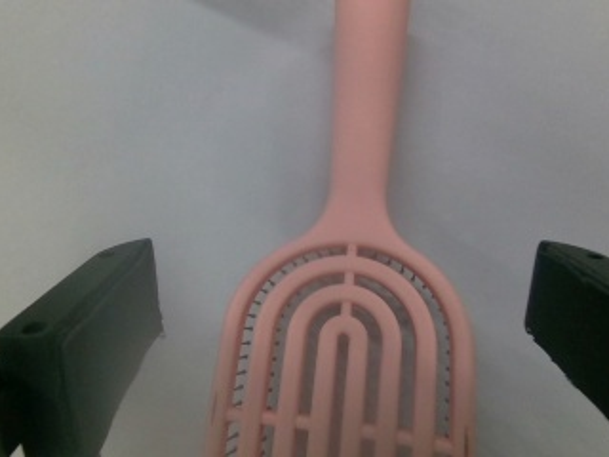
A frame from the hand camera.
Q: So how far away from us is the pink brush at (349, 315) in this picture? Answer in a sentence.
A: That's 12.6 cm.
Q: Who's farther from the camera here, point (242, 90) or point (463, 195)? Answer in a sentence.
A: Point (242, 90) sits farther back.
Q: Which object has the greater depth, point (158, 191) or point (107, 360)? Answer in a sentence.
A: Point (158, 191) is farther.
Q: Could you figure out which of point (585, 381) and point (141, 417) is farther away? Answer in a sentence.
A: My answer is point (141, 417).
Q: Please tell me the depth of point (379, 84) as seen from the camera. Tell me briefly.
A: 14.7 cm, roughly.
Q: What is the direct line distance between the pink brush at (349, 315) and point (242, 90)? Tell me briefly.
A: Around 11.7 cm, point to point.
